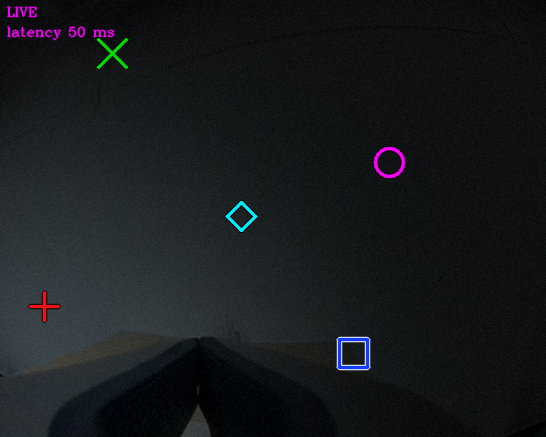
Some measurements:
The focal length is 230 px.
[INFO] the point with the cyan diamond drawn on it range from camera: 93.1 centimeters
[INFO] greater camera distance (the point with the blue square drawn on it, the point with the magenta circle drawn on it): the point with the magenta circle drawn on it
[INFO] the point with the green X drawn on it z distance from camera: 115.7 centimeters
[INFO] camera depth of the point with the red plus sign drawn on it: 94.5 centimeters
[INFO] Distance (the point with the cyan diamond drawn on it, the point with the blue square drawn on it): 63.7 centimeters
